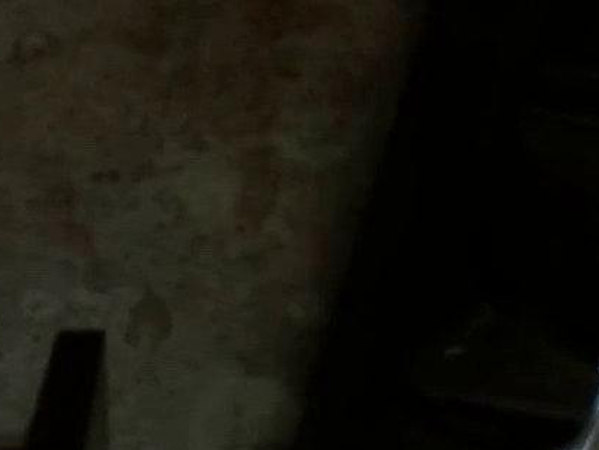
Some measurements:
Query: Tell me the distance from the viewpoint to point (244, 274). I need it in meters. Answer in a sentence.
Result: Along the camera's viewing axis, point (244, 274) is 0.179 m out.
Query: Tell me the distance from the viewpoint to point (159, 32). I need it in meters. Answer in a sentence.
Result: Along the camera's viewing axis, point (159, 32) is 0.159 m out.
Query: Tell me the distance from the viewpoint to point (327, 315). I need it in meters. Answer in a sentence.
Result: Along the camera's viewing axis, point (327, 315) is 0.185 m out.
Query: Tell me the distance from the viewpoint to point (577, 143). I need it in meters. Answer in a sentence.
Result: Along the camera's viewing axis, point (577, 143) is 0.157 m out.
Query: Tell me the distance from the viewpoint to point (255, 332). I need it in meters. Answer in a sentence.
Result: Along the camera's viewing axis, point (255, 332) is 0.184 m out.
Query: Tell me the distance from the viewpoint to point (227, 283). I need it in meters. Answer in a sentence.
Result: Along the camera's viewing axis, point (227, 283) is 0.179 m out.
